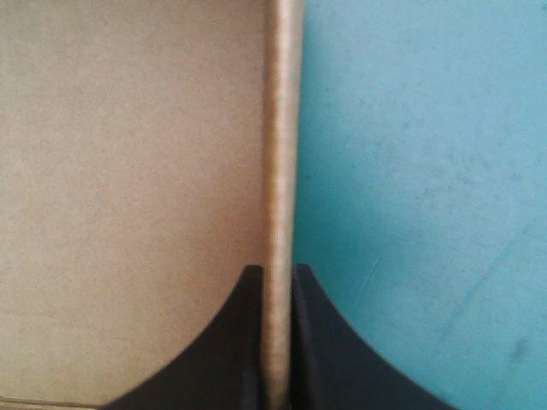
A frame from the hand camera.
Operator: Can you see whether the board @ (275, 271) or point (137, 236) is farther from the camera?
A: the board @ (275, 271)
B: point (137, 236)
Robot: B
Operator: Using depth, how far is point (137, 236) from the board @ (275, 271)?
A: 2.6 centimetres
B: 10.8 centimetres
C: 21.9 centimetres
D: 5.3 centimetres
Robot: B
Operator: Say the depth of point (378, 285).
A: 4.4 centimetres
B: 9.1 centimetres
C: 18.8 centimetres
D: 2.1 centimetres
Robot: C
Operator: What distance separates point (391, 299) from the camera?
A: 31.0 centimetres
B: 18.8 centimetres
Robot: B
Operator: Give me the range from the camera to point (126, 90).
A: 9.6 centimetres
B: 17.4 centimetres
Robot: B
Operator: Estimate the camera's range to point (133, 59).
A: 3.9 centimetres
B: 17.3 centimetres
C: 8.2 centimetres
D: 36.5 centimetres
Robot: B
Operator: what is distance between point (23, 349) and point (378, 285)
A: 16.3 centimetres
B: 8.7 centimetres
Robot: A
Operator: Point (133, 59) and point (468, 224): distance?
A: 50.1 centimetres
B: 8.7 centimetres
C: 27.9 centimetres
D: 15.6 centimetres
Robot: D
